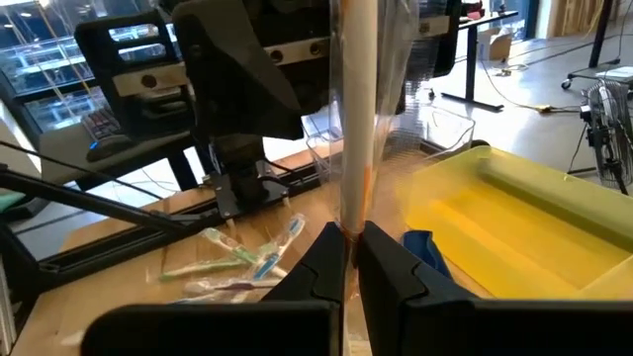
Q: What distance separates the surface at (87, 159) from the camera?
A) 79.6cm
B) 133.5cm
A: A
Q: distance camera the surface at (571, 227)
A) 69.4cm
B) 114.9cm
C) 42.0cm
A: C
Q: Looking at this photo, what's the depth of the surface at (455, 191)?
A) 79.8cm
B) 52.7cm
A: B
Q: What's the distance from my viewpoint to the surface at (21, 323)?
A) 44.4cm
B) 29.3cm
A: A
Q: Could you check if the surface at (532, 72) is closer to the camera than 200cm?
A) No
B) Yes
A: A
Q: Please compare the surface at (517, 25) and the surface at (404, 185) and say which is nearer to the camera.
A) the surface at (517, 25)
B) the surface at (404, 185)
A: B
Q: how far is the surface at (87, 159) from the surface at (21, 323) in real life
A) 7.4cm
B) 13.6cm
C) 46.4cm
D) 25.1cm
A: C
